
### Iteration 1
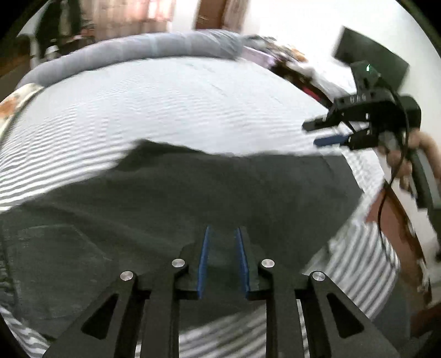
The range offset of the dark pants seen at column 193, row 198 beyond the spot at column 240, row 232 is 13.0cm.
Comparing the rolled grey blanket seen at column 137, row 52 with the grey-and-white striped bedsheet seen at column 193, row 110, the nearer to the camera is the grey-and-white striped bedsheet.
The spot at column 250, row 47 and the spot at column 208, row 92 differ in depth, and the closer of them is the spot at column 208, row 92.
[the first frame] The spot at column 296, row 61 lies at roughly 150.8cm from the camera.

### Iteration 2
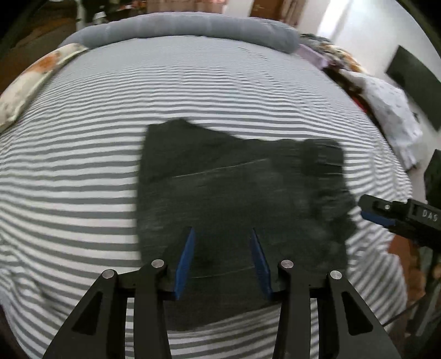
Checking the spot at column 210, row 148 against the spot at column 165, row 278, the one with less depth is the spot at column 165, row 278.
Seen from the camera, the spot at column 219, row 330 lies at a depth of 12.4cm.
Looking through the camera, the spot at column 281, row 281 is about 6.4cm away.
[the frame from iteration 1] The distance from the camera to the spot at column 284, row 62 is 160.0cm.
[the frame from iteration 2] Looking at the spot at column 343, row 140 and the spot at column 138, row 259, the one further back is the spot at column 343, row 140.
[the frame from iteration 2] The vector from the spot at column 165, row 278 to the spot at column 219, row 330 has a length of 12.1cm.
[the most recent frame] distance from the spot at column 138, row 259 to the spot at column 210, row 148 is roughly 15.8cm
